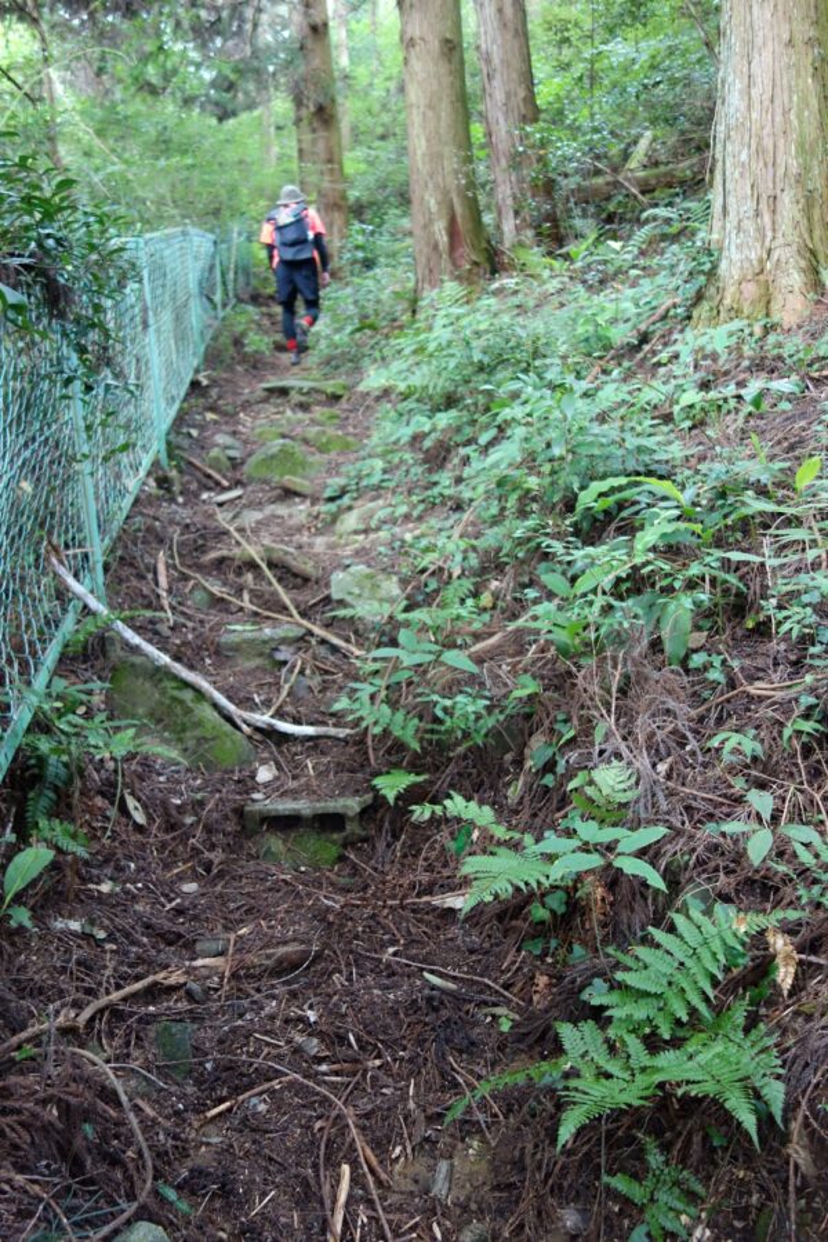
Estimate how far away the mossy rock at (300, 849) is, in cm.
408.6
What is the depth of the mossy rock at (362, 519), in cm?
665.6
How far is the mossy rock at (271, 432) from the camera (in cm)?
881.2
